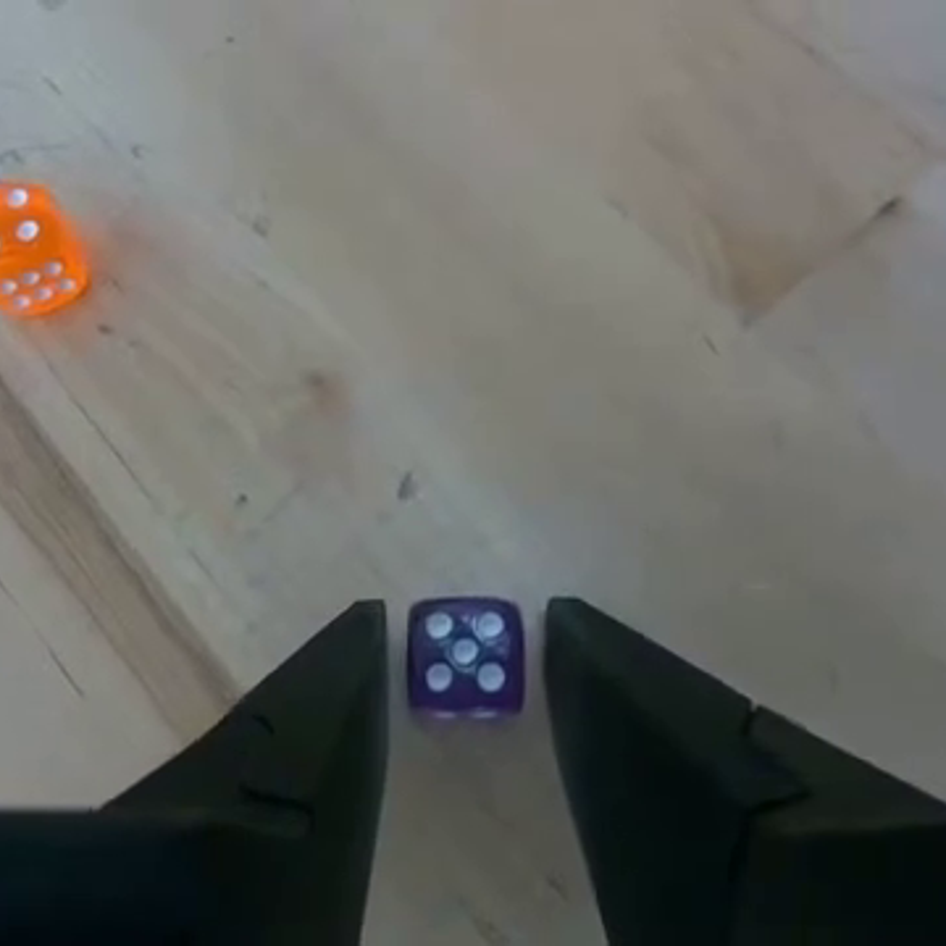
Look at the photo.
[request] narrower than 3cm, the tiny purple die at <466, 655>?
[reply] yes
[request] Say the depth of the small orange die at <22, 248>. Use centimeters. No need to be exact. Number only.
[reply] 12
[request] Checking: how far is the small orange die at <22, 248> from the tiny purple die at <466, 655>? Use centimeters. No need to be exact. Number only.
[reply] 8
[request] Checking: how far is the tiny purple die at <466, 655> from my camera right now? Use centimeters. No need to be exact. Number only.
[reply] 11
